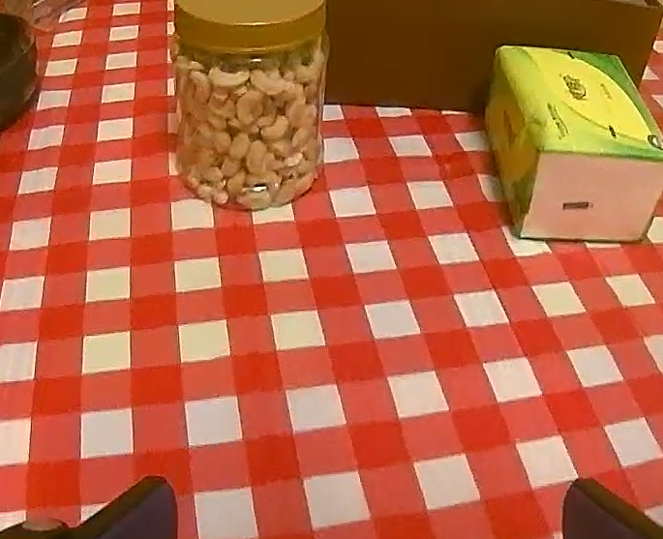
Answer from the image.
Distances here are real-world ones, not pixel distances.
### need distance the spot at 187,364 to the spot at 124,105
around 27.0 centimetres

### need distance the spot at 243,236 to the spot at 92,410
around 15.7 centimetres

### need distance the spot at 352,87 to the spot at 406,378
around 27.0 centimetres

